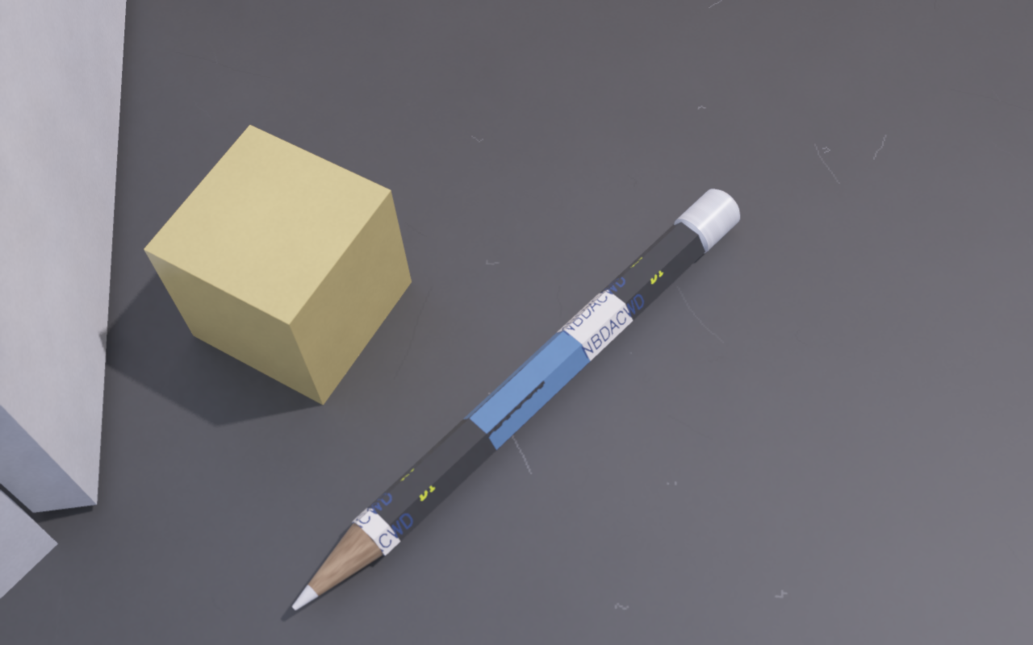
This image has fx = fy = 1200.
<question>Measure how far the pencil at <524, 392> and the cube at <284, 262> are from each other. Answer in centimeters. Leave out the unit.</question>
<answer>5.9</answer>
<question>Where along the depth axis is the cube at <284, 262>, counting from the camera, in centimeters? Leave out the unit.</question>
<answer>25.1</answer>
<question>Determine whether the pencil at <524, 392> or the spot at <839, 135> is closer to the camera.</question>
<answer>pencil at <524, 392></answer>
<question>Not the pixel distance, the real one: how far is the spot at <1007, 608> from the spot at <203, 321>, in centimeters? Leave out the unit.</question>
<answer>18.5</answer>
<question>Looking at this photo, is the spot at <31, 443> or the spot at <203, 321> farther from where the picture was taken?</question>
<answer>spot at <203, 321></answer>
